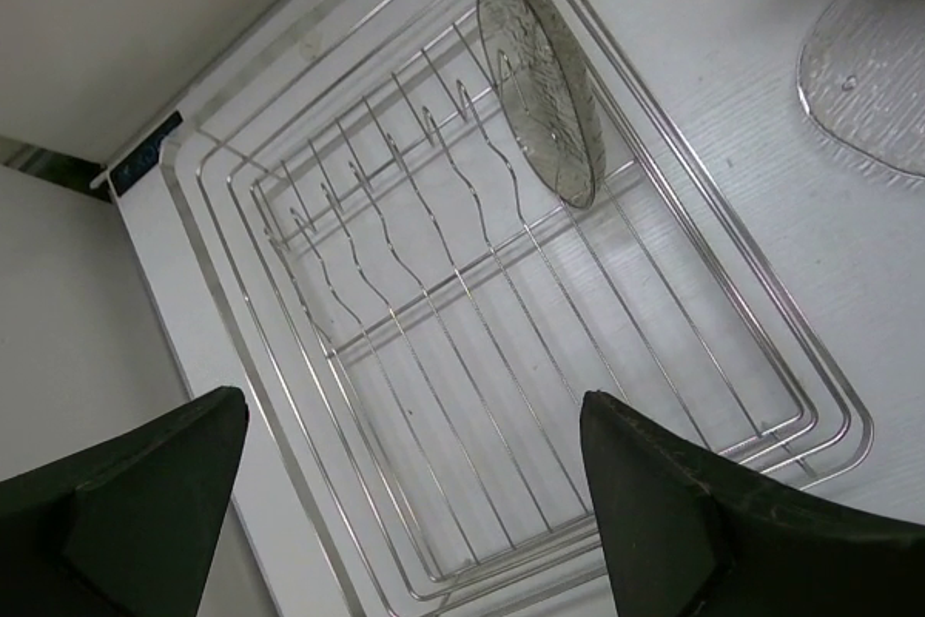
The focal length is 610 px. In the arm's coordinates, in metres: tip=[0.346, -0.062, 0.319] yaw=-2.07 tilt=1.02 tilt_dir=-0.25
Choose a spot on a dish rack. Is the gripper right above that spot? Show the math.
Dish rack: at (423, 310)
Spot straight below the gripper: (587, 392)
Gap right in the image ≈ -0.127 m
Gap up in the image ≈ 0.064 m
Image right, in the arm's axes = (cos(yaw), sin(yaw)) = (cos(-2.07), sin(-2.07)) = (-0.479, -0.878)
Image up, in the arm's axes = (-sin(yaw), cos(yaw)) = (0.878, -0.479)
Move = gap right × image right + gap up × image up = -0.127 × (-0.479, -0.878) + 0.064 × (0.878, -0.479) = (0.117, 0.081) m
Goal = tip + move = (0.346, -0.062) + (0.117, 0.081) = (0.463, 0.019) m
Length of the move = √(0.117² + 0.081²) = 0.142 m
Lined up (within 0.02 m)? 0.142 ≥ 0.02, so no
